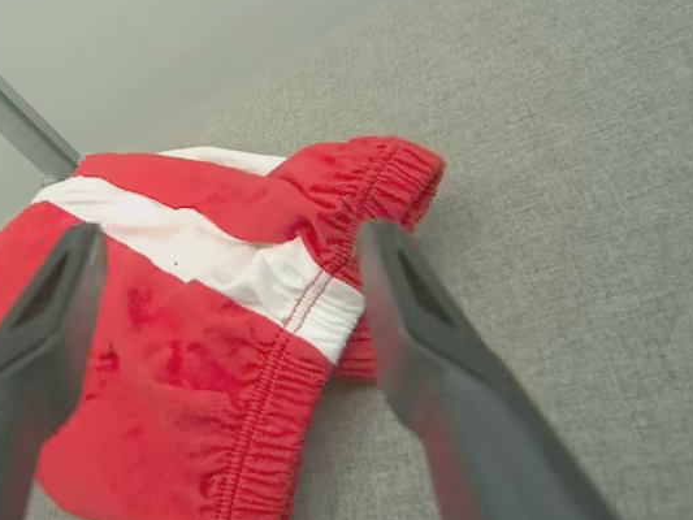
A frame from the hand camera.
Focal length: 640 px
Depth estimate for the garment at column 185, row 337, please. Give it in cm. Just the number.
19.7
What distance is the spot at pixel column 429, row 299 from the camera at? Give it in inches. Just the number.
3.7
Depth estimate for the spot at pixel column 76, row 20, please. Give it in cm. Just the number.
65.3
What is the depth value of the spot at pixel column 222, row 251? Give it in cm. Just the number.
22.0
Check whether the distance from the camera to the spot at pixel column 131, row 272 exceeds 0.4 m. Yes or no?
no
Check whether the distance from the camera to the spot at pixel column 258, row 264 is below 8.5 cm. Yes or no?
no
